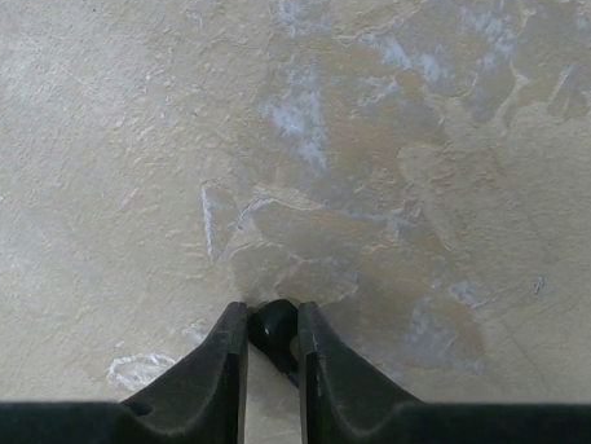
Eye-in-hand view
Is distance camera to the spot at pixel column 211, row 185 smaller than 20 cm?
Yes.
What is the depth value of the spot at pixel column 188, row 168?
Approx. 14.5 cm.
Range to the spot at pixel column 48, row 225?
Approx. 14.5 cm.
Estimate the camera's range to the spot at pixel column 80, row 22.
Approx. 13.8 cm.
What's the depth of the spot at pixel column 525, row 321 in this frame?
Approx. 15.6 cm.
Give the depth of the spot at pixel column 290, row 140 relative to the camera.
Approx. 14.5 cm.
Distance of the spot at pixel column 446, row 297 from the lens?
Approx. 15.4 cm.
